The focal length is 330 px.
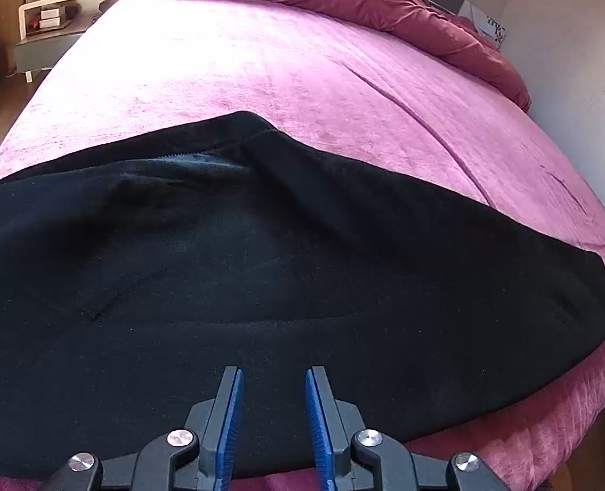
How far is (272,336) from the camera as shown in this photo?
17.7 centimetres

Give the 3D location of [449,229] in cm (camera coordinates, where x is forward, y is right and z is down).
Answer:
(26.6, 12.9, -1.7)

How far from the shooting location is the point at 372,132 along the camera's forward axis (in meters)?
0.38

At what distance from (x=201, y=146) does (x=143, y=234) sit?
0.10 meters

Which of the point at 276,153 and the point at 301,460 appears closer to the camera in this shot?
the point at 301,460

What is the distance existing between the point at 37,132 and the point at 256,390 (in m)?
0.32

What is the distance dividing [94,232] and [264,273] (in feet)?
0.38

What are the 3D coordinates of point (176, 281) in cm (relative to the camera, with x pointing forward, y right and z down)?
(18.4, -7.5, 2.0)

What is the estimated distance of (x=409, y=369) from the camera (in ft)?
0.60

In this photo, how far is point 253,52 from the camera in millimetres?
453

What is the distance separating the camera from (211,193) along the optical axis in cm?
23.2

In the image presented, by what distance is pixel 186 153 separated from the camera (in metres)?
0.25

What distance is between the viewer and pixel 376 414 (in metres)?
0.16

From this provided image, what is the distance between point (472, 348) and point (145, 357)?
21.7 centimetres

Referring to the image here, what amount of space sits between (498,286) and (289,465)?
0.24 metres

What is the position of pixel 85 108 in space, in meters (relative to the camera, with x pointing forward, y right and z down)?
(0.272, -0.225, -0.156)

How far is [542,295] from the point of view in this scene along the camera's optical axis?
27.6 centimetres

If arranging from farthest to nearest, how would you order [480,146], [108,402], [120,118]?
[480,146] → [120,118] → [108,402]

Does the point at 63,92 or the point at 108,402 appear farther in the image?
the point at 63,92

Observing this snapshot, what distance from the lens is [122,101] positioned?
28.9cm

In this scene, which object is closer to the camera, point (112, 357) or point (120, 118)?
point (112, 357)

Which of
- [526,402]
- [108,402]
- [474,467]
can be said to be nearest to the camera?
[474,467]

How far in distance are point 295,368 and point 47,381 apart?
135 millimetres
